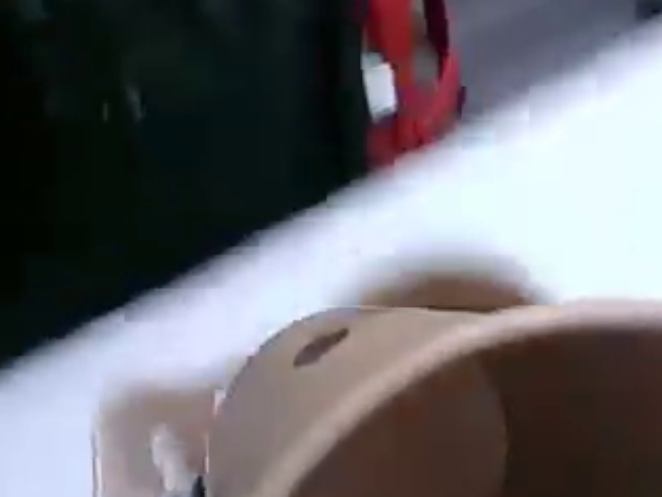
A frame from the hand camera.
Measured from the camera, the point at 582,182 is 556 millimeters away.
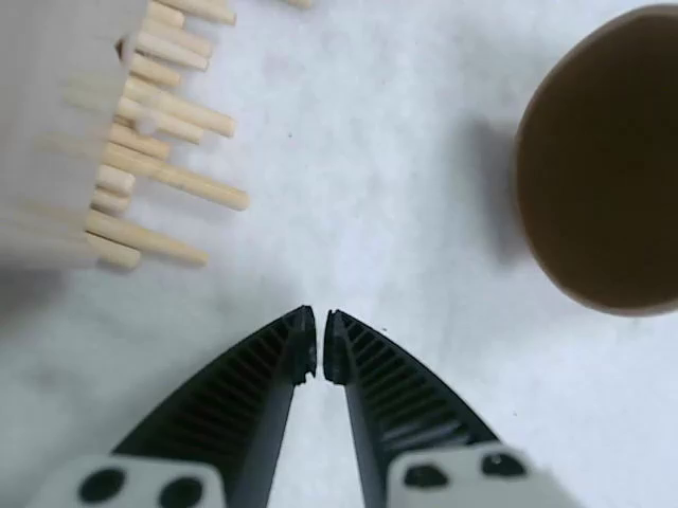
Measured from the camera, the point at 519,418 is 171 millimeters away.
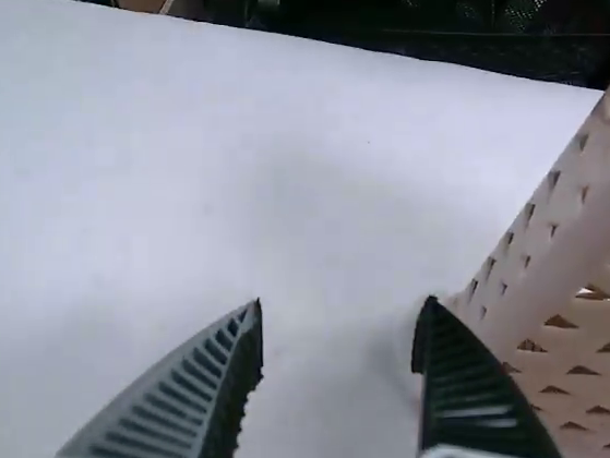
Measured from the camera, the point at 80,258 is 233 millimeters away.
